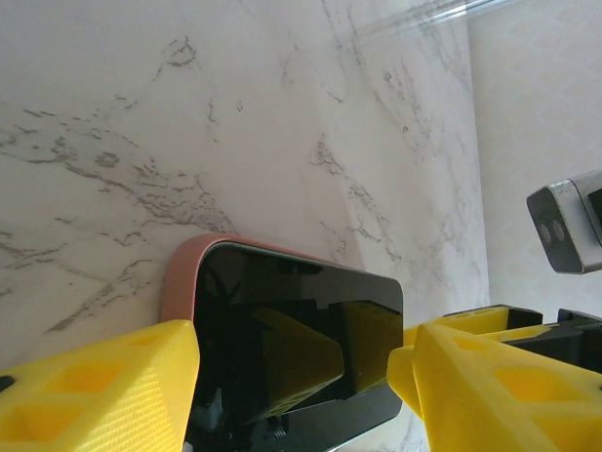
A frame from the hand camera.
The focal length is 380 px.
The 3D distance between point (182, 230) and point (501, 370) comes to 0.087 meters.
The z-distance from the camera to point (575, 385) is 0.063 meters.
The distance between the camera and point (316, 321) comes out to 0.147 meters.
Between point (474, 141) and point (407, 216), the object deeper in the scene is point (474, 141).
Point (182, 230) is at a depth of 0.112 meters.
